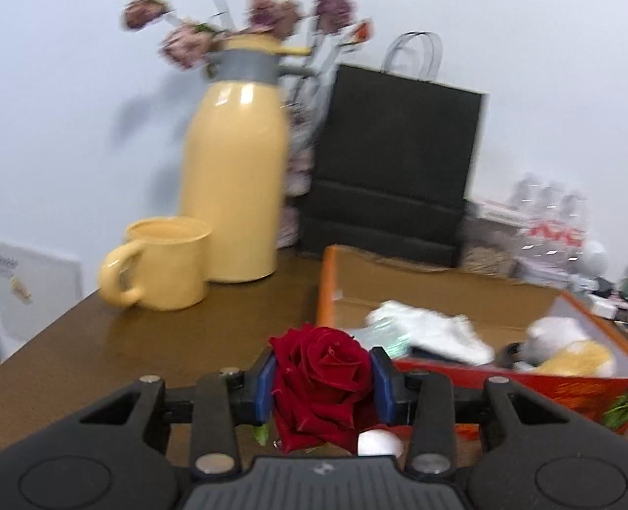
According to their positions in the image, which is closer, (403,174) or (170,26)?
(403,174)

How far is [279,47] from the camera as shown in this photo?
41.5 cm

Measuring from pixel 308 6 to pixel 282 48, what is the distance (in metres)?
0.282

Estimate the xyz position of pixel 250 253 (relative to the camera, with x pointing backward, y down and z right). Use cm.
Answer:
(-46.1, -0.2, -8.0)

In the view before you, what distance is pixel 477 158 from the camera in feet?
2.130

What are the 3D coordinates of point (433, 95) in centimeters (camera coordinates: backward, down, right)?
(-52.8, -25.8, 19.0)

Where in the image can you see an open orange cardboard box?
(338, 267)

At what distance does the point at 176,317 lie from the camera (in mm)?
359

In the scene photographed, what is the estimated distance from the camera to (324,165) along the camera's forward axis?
57.9 cm

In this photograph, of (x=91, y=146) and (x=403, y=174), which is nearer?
(x=403, y=174)

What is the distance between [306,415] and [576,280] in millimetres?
779

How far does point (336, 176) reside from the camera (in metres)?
0.582

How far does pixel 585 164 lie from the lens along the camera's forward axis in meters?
0.618

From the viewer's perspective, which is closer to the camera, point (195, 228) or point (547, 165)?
point (195, 228)

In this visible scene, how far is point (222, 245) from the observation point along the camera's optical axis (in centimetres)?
44.1

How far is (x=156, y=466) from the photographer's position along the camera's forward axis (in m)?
0.054

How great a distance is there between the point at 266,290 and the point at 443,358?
245 mm

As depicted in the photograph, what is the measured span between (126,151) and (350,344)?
2.469 ft
